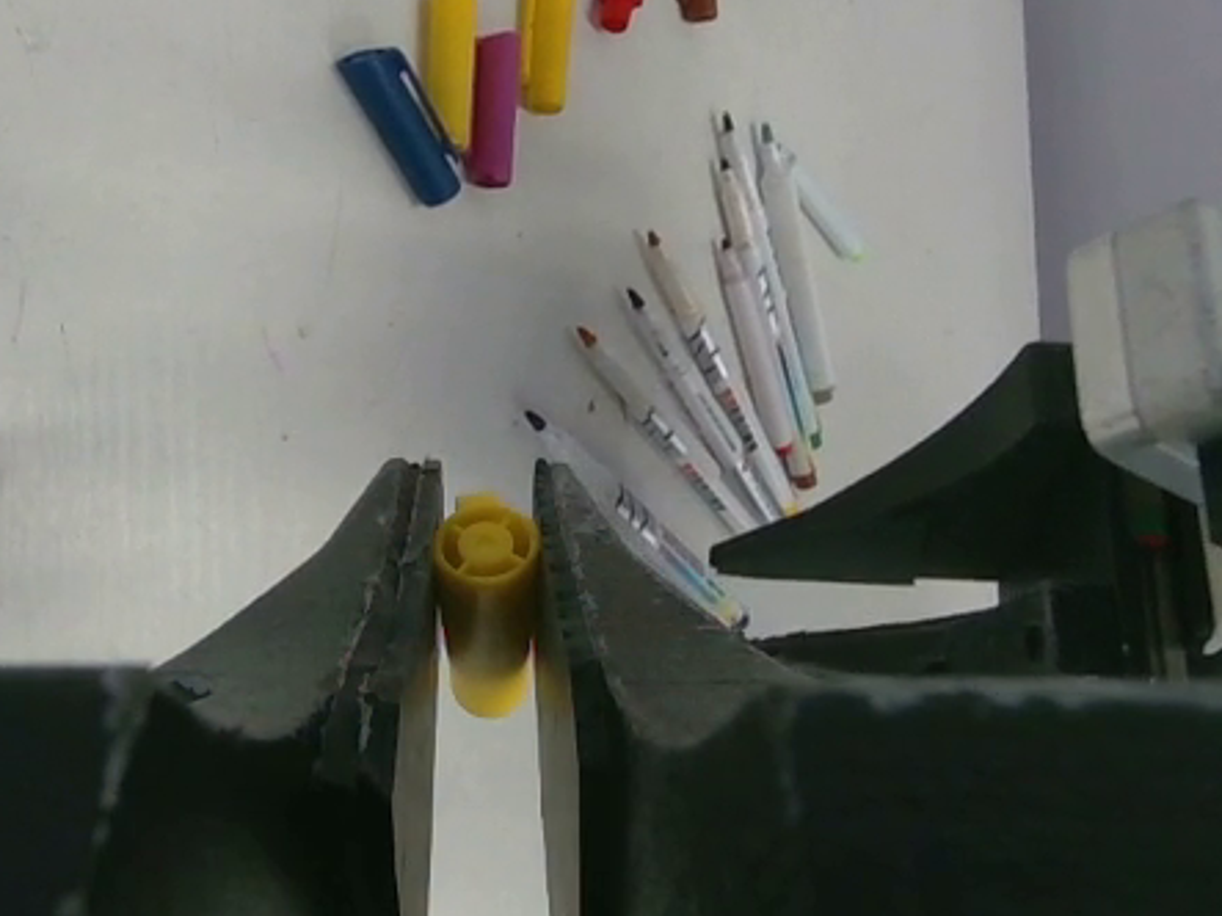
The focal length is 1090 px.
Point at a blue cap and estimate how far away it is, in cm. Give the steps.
Pixel: (382, 78)
Edge pixels: (363, 50), (453, 196)
Apparent span = √((453 - 363)² + (196 - 50)²) = 172 px
Actual span ≈ 4.1 cm
Distance = focal length · actual span / apparent span = 1090 · 4.1 / 172 = 26.0 cm
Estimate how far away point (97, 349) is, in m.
0.20
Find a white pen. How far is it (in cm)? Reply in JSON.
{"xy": [638, 404], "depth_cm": 33.4}
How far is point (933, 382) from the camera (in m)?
0.55
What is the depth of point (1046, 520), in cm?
25.4
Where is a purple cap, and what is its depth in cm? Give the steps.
Pixel: (497, 51)
Edge pixels: (488, 186), (500, 35)
Apparent span = √((500 - 488)² + (186 - 35)²) = 151 px
Actual span ≈ 4.0 cm
Distance = focal length · actual span / apparent span = 1090 · 4.0 / 151 = 28.9 cm
